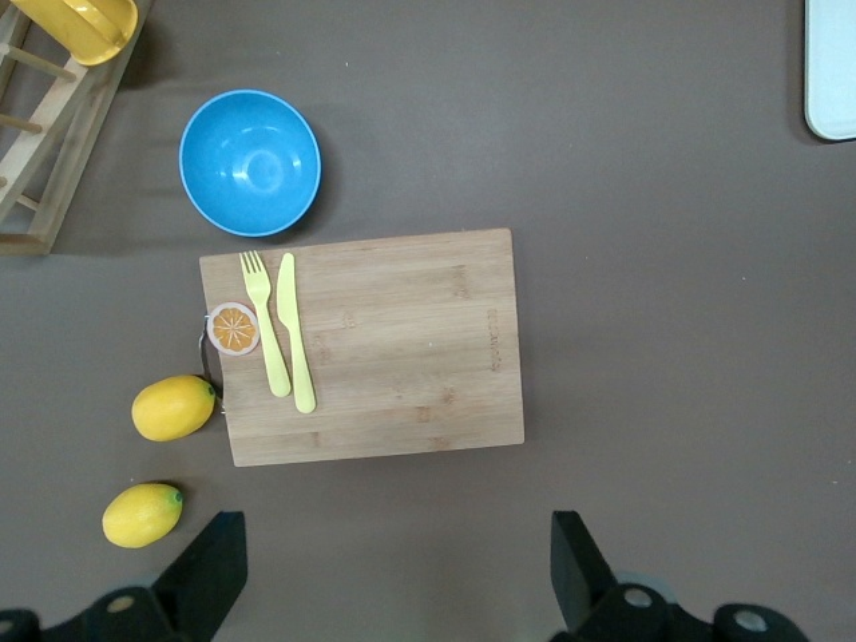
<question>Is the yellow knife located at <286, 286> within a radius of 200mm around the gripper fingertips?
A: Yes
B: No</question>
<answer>B</answer>
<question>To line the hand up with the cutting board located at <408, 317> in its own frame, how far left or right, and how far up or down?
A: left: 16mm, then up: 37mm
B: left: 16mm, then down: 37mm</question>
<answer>A</answer>
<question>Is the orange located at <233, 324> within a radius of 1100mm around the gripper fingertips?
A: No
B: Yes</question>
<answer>B</answer>
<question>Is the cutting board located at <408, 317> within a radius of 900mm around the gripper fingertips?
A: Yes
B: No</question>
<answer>A</answer>
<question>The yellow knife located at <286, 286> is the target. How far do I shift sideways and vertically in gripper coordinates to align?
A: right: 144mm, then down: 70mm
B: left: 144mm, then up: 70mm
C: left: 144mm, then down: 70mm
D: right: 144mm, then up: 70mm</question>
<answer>B</answer>
